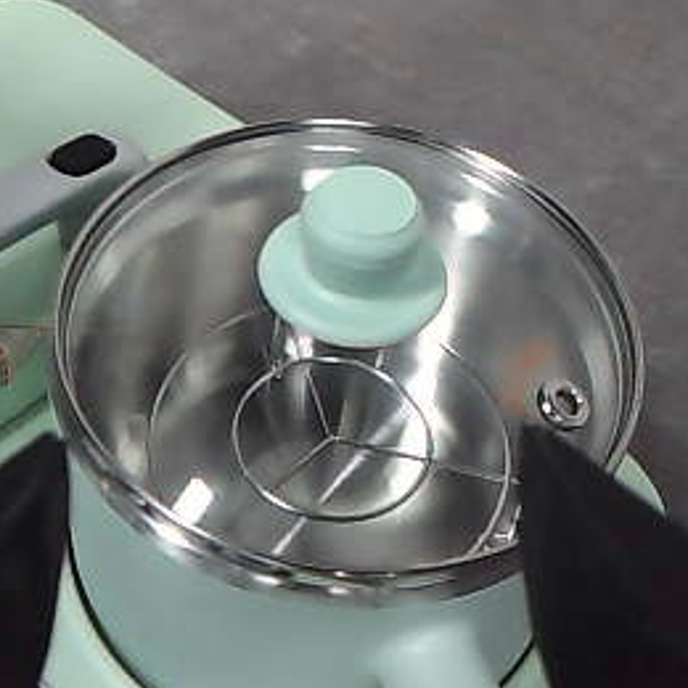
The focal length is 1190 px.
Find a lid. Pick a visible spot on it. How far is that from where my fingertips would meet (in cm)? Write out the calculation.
Where the fingertips would meet: at (300, 470), depth ≈ 12.3 cm
Lid: at (318, 318), depth ≈ 29.7 cm
Forward = object depth − fingertip depth = 29.7 − 12.3 = 17.4 cm
Right of the fingertips ≈ 0.6 cm
Down from the fingertips ≈ 0.4 cm
Total distance = √(forward² + right² + down²) = √(17.4² + 0.6² + 0.4²) = 17.4 cm
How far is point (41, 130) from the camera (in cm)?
45.4
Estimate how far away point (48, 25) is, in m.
0.505
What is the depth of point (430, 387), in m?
0.329
